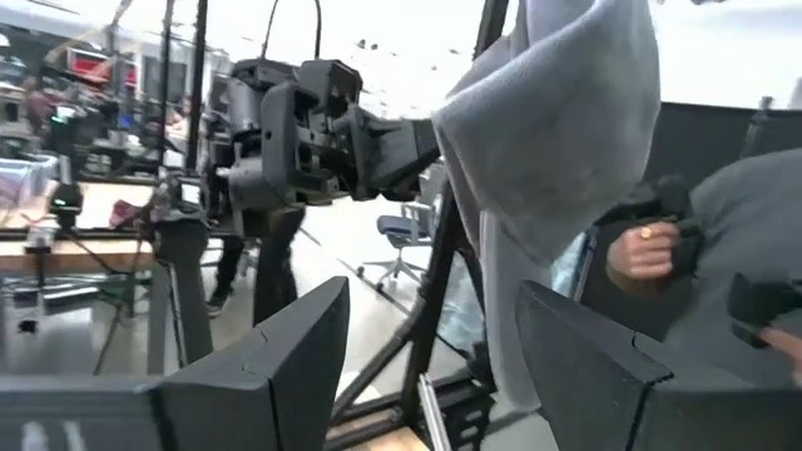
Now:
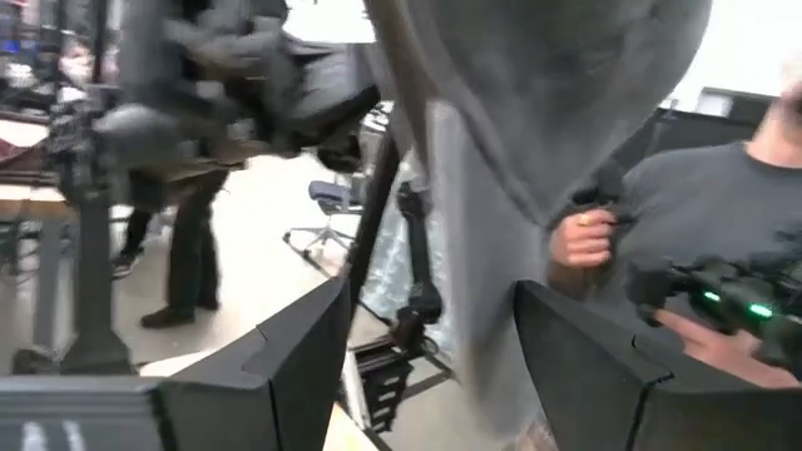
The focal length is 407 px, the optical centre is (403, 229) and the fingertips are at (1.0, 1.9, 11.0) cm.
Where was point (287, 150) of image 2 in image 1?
[366, 197]
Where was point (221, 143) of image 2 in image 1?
[315, 195]
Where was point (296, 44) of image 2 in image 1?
[373, 121]
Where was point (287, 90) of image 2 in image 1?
[366, 154]
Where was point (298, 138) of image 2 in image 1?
[376, 190]
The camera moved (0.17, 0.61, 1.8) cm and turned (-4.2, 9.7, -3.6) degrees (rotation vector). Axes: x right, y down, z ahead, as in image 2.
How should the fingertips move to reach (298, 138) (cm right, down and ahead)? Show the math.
Match in image 1: (376, 190)
Lens distortion: small
With the camera's turn undone = (376, 190) rotated by (4.2, -9.7, 3.6) degrees = (308, 154)
Shift in y = 154 − 138 = 16 px
Pixels from centre = 154 − 229 = -75 px
Depth = (focal length × move down − pixels from centre × move ahead) ÷ shift = (407 × 0.61 − (-75) × 1.8) ÷ 16 = (248.27 − (-135)) ÷ 16 = 383.27 ÷ 16 = 24.0 cm
Right of the camera = (x − centre x) × depth ÷ focal length = (298 − 403) × 24.0 ÷ 407 = -6.2 cm
Down from the camera = (y − centre y) × depth ÷ focal length = (138 − 229) × 24.0 ÷ 407 = -5.4 cm
Offset = (right, down, depth) − fingertips = (-6.2, -5.4, 24.0) − (1.0, 1.9, 11.0) = (-7.2, -7.3, 13.0) cm
Is that point where the fingertips would close? no
